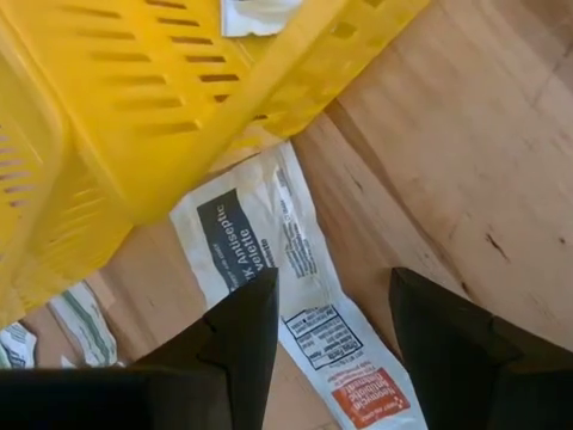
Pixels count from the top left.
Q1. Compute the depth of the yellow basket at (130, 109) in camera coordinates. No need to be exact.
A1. 0.09 meters.

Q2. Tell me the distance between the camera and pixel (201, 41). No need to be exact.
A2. 0.11 meters.

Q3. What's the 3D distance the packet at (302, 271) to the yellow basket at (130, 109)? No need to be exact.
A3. 0.07 meters.

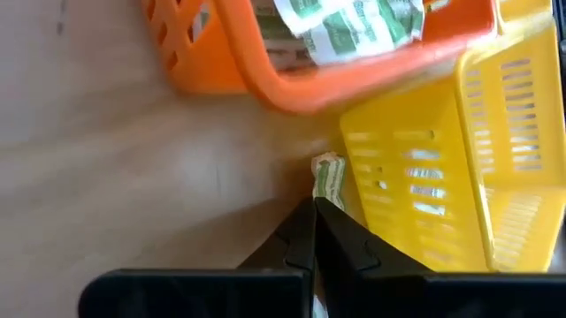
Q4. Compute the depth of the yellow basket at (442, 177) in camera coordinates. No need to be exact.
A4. 0.09 meters.

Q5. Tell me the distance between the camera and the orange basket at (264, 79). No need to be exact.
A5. 0.04 meters.

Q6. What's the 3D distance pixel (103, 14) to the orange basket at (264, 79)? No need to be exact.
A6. 0.06 meters.

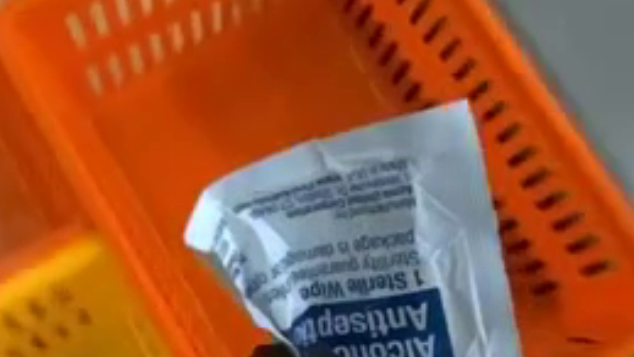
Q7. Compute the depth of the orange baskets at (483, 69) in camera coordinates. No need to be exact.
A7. 0.22 meters.

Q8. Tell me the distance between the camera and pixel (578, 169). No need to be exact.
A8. 0.21 meters.

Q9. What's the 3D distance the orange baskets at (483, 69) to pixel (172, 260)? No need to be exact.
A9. 0.10 meters.

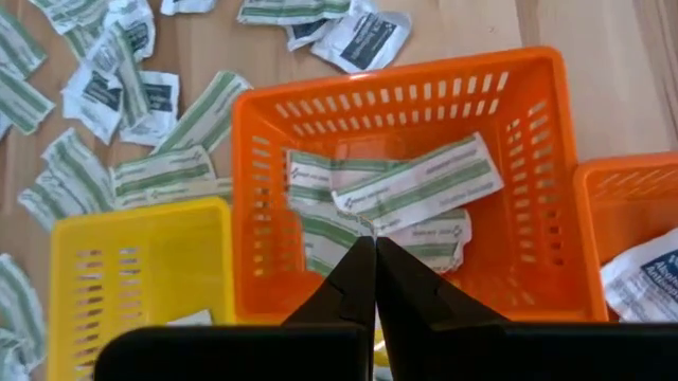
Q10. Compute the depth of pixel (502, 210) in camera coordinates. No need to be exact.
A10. 0.19 meters.

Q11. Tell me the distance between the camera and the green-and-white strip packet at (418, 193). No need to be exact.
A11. 0.19 meters.

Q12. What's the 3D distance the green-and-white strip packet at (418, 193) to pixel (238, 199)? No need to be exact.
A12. 0.10 meters.

